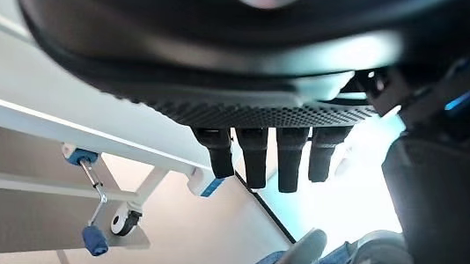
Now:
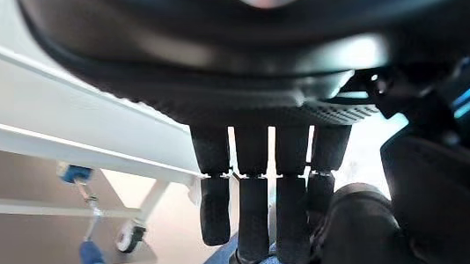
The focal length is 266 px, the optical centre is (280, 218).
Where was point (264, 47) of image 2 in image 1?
on the gripper
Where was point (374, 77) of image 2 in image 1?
on the gripper
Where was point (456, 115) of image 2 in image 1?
moved
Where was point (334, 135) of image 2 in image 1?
on the gripper
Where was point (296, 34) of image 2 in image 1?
on the gripper
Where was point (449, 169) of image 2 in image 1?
on the gripper
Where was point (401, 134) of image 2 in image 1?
on the gripper
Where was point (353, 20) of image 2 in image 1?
on the gripper
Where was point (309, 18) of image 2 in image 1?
on the gripper
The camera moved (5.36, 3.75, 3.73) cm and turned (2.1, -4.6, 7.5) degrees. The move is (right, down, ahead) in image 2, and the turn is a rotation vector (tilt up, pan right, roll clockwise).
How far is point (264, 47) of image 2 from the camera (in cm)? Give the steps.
Same point in image 1: it moves with the camera, so can't triangulate
Depth ≈ 4.6 cm
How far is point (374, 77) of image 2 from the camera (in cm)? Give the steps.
Same point in image 1: it moves with the camera, so can't triangulate
Depth ≈ 6.2 cm
